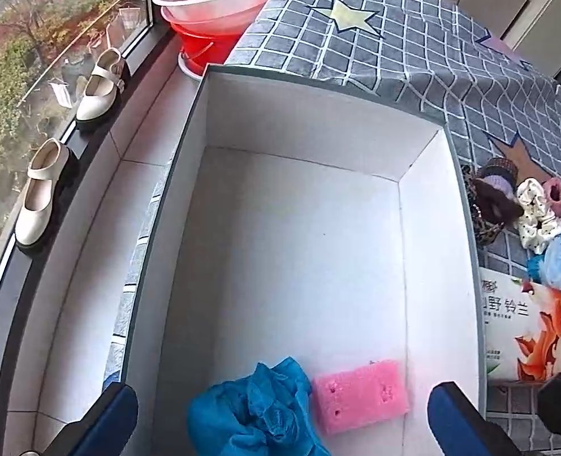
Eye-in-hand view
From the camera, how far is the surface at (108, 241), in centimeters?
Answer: Maybe 82.6 centimeters.
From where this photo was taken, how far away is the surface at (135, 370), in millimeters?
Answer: Somewhere near 156 millimeters.
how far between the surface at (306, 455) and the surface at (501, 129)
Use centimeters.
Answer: 52.4 centimeters or so.
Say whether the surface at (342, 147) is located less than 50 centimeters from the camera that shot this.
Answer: Yes
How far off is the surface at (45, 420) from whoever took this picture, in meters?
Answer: 0.593 meters, roughly.
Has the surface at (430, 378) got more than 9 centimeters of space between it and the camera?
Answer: Yes
